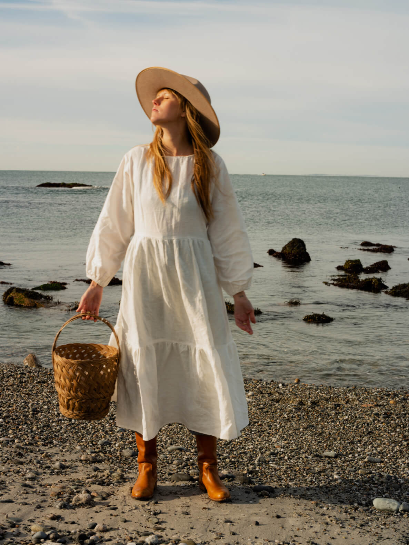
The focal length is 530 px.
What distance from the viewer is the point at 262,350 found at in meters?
8.29

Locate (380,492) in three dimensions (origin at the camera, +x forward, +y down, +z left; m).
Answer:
(3.65, 1.51, -1.21)

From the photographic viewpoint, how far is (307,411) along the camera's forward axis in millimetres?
5422

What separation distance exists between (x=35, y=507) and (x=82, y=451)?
39.9 inches

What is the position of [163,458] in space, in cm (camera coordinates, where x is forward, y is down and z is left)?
(410, 144, 31)

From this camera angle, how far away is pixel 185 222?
3.19 m

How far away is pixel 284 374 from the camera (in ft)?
23.3

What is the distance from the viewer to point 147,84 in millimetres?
3371

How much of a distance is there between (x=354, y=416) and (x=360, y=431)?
41 centimetres

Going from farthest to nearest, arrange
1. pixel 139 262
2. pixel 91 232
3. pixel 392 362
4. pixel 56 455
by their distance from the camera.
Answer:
pixel 91 232
pixel 392 362
pixel 56 455
pixel 139 262

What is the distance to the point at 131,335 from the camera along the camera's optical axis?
127 inches

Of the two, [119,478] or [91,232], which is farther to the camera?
[91,232]

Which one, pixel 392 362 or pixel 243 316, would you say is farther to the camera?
pixel 392 362

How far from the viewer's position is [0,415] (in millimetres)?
4828

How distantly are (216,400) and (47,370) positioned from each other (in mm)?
4001

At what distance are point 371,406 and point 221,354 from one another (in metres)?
3.07

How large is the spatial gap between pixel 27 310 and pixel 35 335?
6.76 feet

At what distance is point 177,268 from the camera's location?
10.4ft

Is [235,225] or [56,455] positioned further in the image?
[56,455]

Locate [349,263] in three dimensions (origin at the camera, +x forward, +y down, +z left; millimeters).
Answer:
(17312, -292, -4719)

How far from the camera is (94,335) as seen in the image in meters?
8.81

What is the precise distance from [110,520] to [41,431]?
5.53 ft

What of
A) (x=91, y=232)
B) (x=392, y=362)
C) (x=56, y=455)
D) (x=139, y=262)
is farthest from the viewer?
(x=91, y=232)
